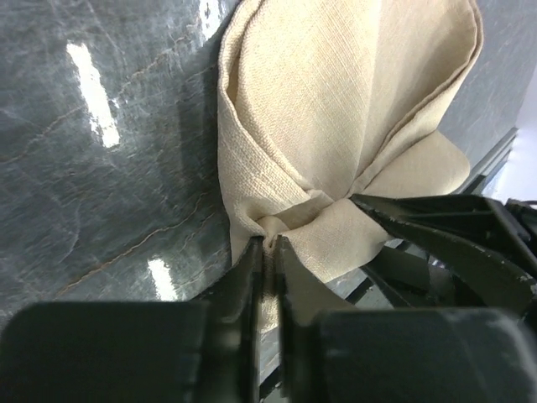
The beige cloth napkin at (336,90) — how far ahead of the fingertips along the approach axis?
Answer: 2.8 in
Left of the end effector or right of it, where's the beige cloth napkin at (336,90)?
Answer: right
